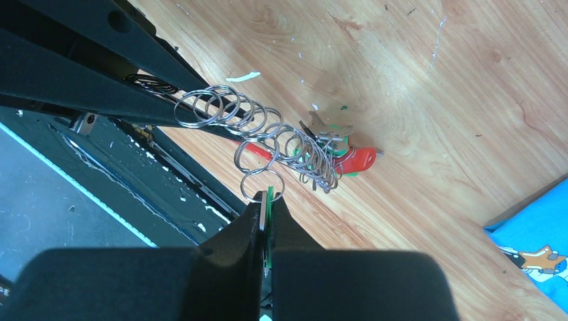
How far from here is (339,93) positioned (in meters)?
0.251

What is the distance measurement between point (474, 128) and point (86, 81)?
0.268m

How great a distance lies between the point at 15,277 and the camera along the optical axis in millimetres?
525

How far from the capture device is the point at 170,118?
0.453 feet

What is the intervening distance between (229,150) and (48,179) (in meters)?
0.278

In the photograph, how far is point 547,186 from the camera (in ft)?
0.801

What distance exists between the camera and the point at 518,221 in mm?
250

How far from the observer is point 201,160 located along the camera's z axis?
317mm

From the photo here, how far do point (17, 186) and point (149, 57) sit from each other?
438 mm

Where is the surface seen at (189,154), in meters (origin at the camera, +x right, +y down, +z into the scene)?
(-0.102, -0.005, 0.318)

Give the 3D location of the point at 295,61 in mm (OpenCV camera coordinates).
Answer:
(12, -84, 249)

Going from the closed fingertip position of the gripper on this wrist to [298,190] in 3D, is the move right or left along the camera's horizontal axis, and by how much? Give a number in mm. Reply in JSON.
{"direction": "right", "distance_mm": 24}

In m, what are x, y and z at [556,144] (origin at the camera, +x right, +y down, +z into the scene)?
(0.220, -0.012, 0.228)

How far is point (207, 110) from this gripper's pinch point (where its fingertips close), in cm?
5.5

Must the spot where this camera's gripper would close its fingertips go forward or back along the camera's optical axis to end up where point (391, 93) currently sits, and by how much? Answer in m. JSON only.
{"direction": "forward", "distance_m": 0.092}

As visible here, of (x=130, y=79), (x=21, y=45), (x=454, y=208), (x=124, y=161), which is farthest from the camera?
(x=124, y=161)

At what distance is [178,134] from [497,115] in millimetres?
295

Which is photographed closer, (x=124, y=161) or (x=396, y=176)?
(x=396, y=176)

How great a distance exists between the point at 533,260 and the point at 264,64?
29.9cm

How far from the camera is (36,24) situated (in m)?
0.102

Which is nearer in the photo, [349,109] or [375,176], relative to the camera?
[349,109]

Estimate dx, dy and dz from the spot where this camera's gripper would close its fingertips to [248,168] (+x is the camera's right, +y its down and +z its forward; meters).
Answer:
(-0.029, -0.009, 0.157)

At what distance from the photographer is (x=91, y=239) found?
0.423m

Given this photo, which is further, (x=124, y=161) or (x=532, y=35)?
(x=124, y=161)

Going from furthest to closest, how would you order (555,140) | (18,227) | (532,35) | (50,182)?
(18,227)
(50,182)
(555,140)
(532,35)

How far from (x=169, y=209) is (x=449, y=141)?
1.040 ft

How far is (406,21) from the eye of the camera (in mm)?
216
